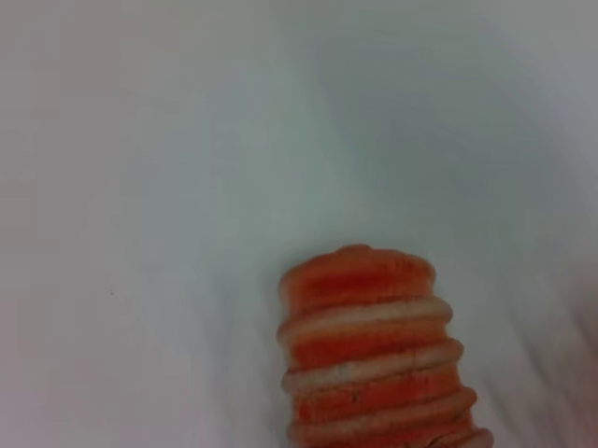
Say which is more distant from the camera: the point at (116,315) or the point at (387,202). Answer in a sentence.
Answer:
Of the pair the point at (116,315) and the point at (387,202), the one farther out is the point at (387,202).
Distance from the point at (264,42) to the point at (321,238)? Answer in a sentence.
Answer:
A straight line from the point at (321,238) to the point at (264,42) would be 9.2 cm long.
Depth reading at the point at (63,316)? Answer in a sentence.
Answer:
Looking through the camera, the point at (63,316) is about 19.7 cm away.
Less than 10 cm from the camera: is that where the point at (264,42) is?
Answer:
No
